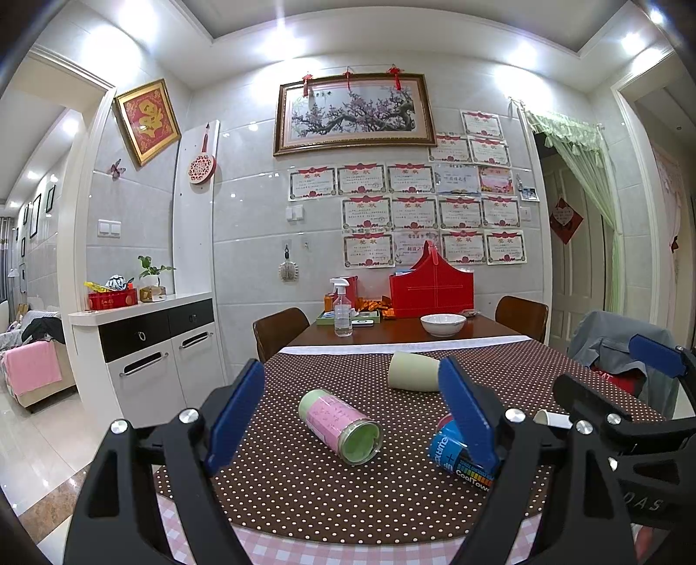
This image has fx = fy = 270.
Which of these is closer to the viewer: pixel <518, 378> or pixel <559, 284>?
Looks like pixel <518, 378>.
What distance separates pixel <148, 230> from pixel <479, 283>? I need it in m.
Around 2.01m.
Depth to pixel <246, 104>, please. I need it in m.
About 1.41m from the camera.
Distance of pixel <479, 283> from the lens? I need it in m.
About 1.41m.
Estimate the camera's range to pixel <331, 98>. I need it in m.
Pixel <331, 98> sits about 1.36m away.
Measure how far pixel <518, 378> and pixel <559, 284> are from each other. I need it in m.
About 2.19m apart.
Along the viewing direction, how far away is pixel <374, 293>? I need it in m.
1.47m or so.
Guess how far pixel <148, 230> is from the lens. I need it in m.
Roughly 1.28m.
